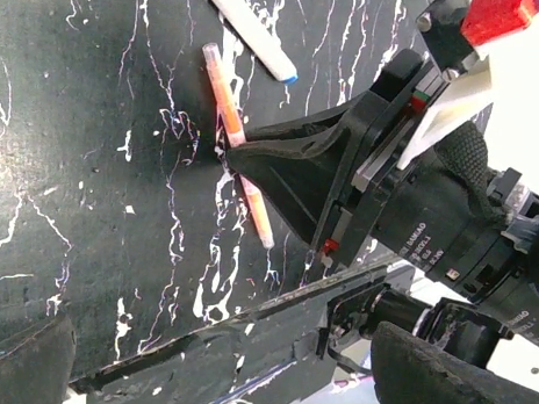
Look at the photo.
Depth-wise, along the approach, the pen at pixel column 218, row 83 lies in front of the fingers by 17.2 cm.
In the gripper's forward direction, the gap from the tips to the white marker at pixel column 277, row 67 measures 20.5 cm.
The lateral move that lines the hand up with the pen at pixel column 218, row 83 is 0.3 cm left.
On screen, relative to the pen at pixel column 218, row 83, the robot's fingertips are lower.
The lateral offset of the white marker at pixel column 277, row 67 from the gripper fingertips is 3.2 cm right.
